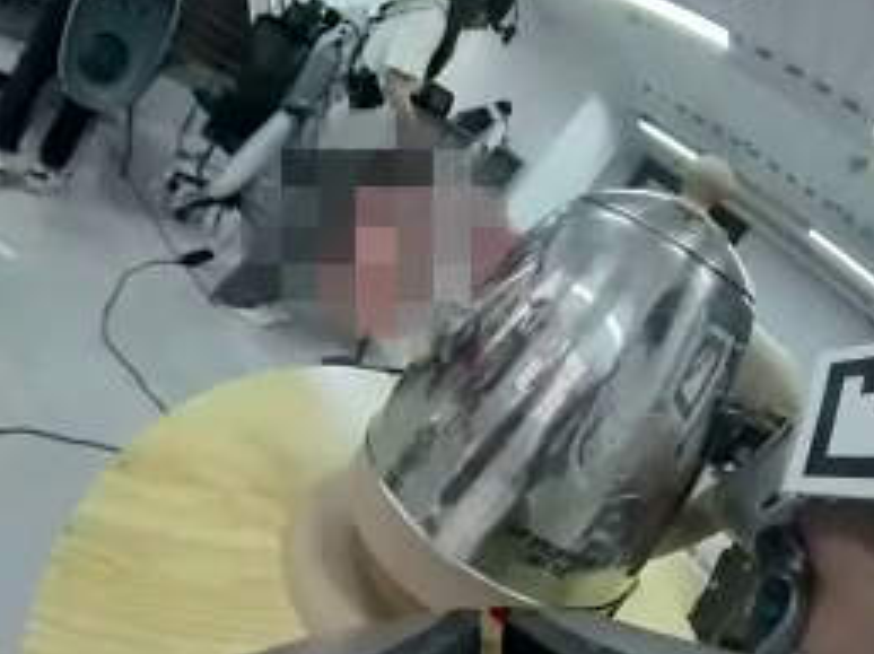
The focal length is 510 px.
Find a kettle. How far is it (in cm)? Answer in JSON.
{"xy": [547, 445], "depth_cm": 19.0}
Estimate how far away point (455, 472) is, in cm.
19.7
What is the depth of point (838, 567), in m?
0.169
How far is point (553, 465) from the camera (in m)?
0.191
